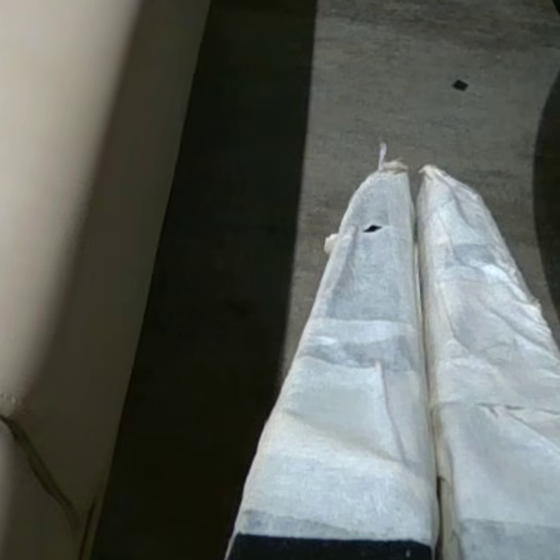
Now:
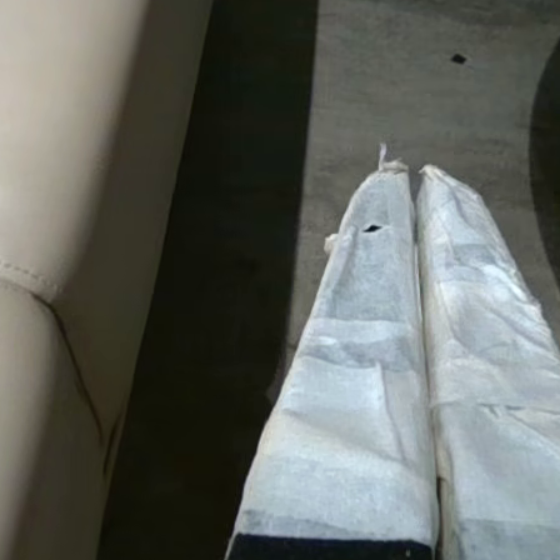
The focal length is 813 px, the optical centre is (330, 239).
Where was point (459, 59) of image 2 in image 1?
[460, 85]
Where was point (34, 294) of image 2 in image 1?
out of view
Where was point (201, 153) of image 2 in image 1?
[192, 187]
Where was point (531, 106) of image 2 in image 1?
[535, 135]
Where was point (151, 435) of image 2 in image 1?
[137, 492]
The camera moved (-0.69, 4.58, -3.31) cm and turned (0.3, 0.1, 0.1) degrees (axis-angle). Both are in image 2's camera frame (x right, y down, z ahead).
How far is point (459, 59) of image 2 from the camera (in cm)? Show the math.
Same point in image 1: (460, 85)
Lens distortion: small
With the camera's turn undone = (460, 85) rotated by (-0.3, -0.1, -0.1) degrees = (458, 89)
Parallax in y = 89 - 59 = 30 px
Pixels from centre = 89 - 239 = -150 px
Depth = (focal length · move down - pixels from centre · move ahead) / parallax = (813 · 4.58 - (-150) · (-3.31)) / 30 = (3723.54 - 496.5) / 30 = 3227.04 / 30 = 107.6 cm
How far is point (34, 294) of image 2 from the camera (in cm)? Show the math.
Same point in image 1: out of view, so can't triangulate
Depth by eye ≈ 35.4 cm
